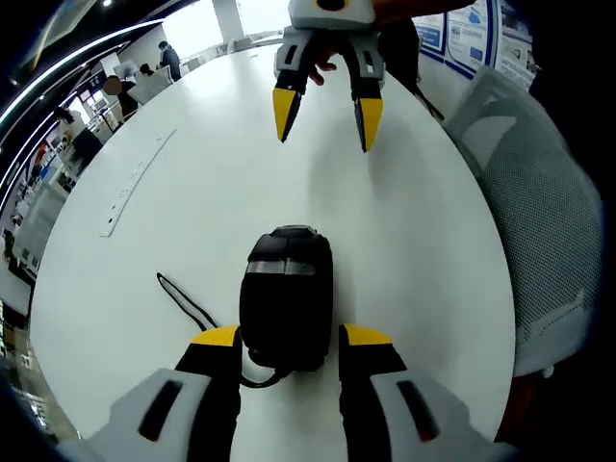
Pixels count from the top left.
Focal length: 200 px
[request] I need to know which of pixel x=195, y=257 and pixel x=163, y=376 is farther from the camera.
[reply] pixel x=195, y=257
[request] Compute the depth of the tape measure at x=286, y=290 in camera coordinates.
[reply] approximately 0.080 metres
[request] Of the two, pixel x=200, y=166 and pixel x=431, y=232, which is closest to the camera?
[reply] pixel x=431, y=232
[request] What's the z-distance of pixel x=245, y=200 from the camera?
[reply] approximately 0.217 metres
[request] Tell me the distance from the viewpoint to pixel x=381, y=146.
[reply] approximately 0.244 metres
